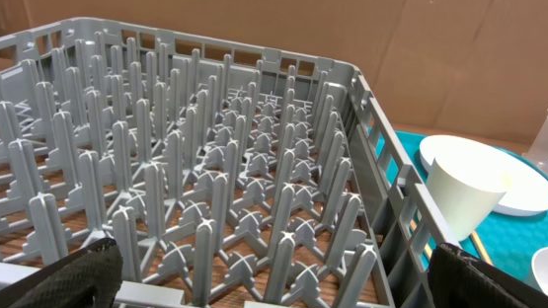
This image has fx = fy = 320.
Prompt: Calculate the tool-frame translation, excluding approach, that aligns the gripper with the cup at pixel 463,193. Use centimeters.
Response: To center the cup at pixel 463,193 on the tool axis, the gripper moves 18.2 cm right and 10.8 cm down.

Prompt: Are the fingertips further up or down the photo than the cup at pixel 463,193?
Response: The fingertips are further down in the photo.

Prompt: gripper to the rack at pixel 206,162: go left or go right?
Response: Left, judging by the image.

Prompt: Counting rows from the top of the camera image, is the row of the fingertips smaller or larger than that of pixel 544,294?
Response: The row number is smaller for the fingertips.

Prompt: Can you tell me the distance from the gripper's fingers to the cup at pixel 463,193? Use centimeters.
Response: I estimate 28.1 cm.

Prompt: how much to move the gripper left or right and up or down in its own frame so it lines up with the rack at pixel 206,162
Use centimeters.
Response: Move the gripper 8.5 cm left and 12.2 cm down.

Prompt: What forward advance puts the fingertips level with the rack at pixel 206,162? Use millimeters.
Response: About 271 mm along the axis.

